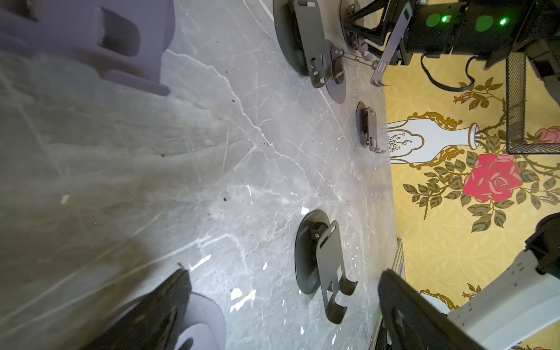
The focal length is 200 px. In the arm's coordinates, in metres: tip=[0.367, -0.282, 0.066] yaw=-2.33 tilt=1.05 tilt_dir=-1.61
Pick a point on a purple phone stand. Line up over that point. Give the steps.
Purple phone stand: at (115, 35)
Going straight down, the gripper lands at: (216, 260)
Error right in the picture ~ -0.065 m
Error up in the picture ~ 0.099 m
Picture right, in the arm's axes = (cos(yaw), sin(yaw)) = (cos(-2.33), sin(-2.33)) = (-0.688, -0.725)
Picture up, in the arm's axes = (-sin(yaw), cos(yaw)) = (0.725, -0.688)
Move = error right * picture right + error up * picture up = -0.065 * (-0.688, -0.725) + 0.099 * (0.725, -0.688) = (0.116, -0.021) m
New position = tip + move = (0.367, -0.282) + (0.116, -0.021) = (0.483, -0.303) m
Distance to move = sqrt(0.116**2 + (-0.021)**2) = 0.118 m
Lined up to begin with (within 0.02 m)? 0.118 >= 0.02, so no
